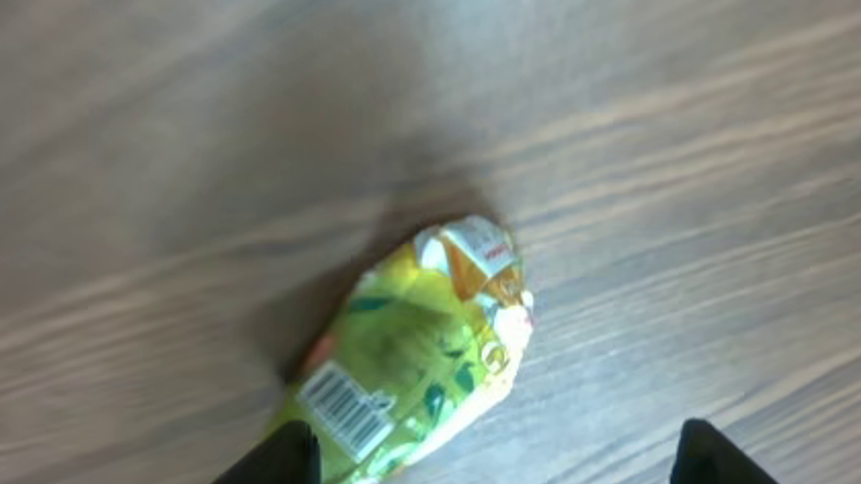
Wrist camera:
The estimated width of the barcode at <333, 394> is 2.1 centimeters.
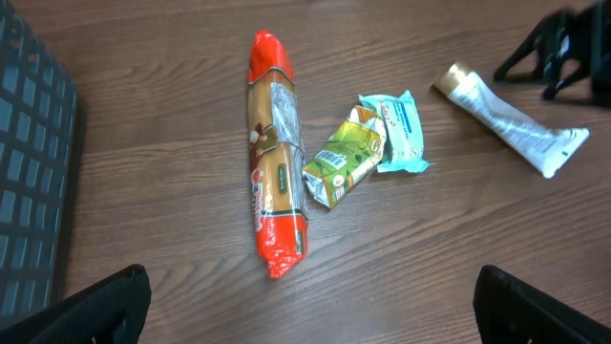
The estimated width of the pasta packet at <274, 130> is 6.4 centimeters.
